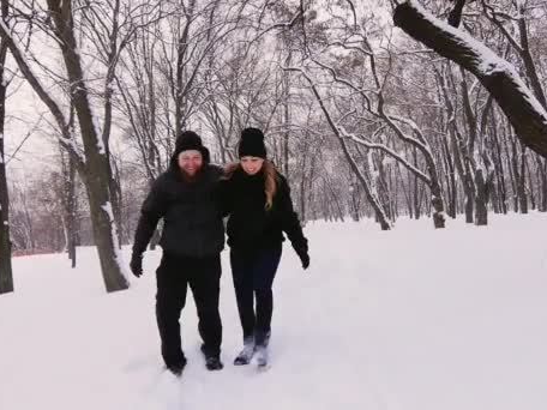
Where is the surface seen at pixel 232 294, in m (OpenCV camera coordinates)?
(-0.55, 1.20, 6.04)

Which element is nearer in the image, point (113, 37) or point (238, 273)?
point (238, 273)

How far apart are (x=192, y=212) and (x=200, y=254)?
33 centimetres

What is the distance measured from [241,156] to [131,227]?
2575 inches

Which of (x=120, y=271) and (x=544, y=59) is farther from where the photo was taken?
(x=544, y=59)

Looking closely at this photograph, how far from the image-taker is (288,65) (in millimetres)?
17540

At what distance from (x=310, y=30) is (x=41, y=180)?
3785 centimetres

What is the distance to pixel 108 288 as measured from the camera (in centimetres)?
732

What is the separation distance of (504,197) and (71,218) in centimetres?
2531

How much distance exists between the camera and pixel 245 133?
11.6 feet

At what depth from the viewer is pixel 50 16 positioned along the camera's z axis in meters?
7.11

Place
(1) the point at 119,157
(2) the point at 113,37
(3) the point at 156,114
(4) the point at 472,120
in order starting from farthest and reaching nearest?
1. (1) the point at 119,157
2. (3) the point at 156,114
3. (4) the point at 472,120
4. (2) the point at 113,37

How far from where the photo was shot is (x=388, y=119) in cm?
1550

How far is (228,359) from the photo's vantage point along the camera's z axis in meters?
3.72

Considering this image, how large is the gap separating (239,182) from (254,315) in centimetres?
115

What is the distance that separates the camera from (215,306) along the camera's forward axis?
362cm

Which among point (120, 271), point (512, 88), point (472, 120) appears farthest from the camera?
point (472, 120)

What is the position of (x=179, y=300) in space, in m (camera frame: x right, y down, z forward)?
(-0.74, 0.75, 3.53)

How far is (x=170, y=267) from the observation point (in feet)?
11.5

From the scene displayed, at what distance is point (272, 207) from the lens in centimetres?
359

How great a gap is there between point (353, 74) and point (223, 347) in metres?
16.3

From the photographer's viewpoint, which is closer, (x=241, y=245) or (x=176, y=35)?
(x=241, y=245)

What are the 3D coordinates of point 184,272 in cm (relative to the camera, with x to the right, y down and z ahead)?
(-70, 53, 354)
